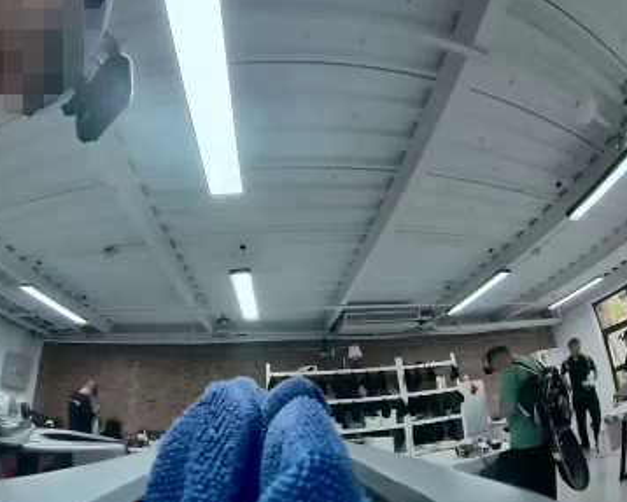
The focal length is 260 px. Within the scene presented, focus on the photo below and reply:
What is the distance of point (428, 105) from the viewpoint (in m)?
1.625

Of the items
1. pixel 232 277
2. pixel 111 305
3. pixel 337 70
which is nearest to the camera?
pixel 337 70

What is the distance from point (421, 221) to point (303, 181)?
4.254 ft

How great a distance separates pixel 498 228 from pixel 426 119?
1.874m

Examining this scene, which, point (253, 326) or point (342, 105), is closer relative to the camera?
point (342, 105)

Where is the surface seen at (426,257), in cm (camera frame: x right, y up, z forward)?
(139.7, -5.5, 325.8)

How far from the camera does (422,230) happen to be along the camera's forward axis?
2.795m

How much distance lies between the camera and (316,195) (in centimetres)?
225.0

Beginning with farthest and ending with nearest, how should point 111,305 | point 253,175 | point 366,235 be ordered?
1. point 111,305
2. point 366,235
3. point 253,175

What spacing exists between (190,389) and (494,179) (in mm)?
4819

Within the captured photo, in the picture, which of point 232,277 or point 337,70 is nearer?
point 337,70

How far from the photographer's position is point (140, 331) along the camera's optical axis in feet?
12.876

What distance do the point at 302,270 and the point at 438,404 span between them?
2.999 meters

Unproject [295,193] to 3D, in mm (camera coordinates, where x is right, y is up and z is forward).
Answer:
(-144, 476, 2206)

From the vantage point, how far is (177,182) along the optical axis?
190.4 centimetres

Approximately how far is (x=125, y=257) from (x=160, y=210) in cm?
96.8

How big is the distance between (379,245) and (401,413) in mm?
2597

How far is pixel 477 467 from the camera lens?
147.3 cm

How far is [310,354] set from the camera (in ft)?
14.033

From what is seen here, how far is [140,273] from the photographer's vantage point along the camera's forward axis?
2826 millimetres

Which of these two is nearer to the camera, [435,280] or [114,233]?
[114,233]

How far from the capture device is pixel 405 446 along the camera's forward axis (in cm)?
312.8

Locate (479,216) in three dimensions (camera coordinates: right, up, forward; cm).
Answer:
(171.3, 41.2, 265.1)
